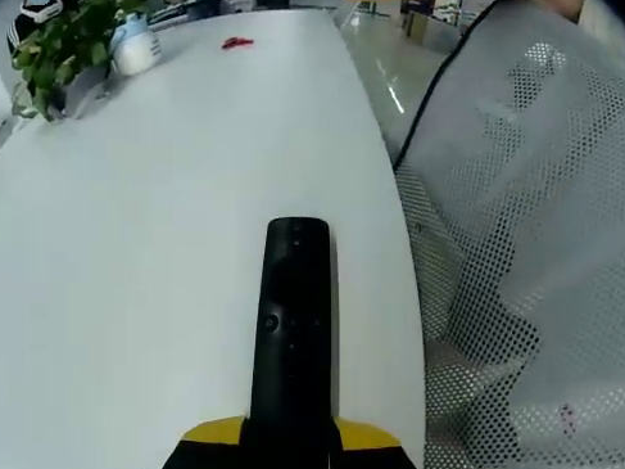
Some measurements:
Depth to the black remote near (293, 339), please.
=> 114 millimeters
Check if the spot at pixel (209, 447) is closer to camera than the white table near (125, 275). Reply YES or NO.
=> YES
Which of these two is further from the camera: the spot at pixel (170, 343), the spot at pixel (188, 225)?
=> The spot at pixel (188, 225)
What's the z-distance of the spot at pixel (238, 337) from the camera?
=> 133 millimeters
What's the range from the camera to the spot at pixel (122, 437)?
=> 90 millimeters
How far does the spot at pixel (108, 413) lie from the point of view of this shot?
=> 97 millimeters
